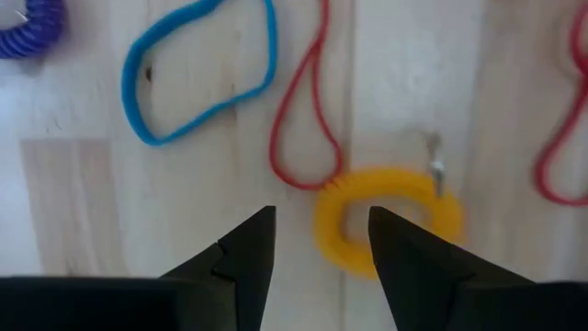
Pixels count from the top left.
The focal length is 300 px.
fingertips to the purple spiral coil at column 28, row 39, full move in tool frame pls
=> 10.8 centimeters left, then 6.1 centimeters up, then 2.2 centimeters forward.
